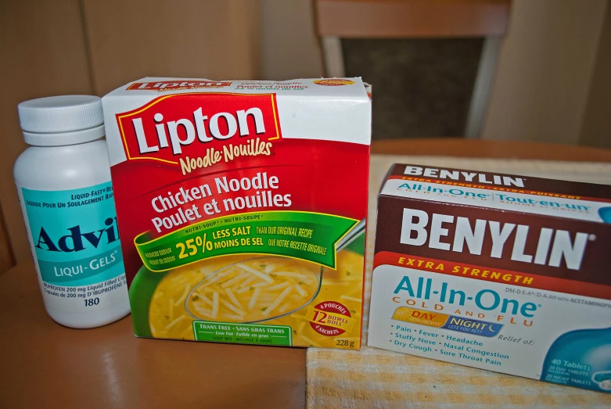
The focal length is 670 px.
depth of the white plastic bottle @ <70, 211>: 36.3 centimeters
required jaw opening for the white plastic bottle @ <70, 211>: 5.0 centimeters
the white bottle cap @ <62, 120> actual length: 4.4 centimeters
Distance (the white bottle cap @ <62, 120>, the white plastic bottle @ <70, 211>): 5.0 centimeters
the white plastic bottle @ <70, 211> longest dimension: 12.8 centimeters
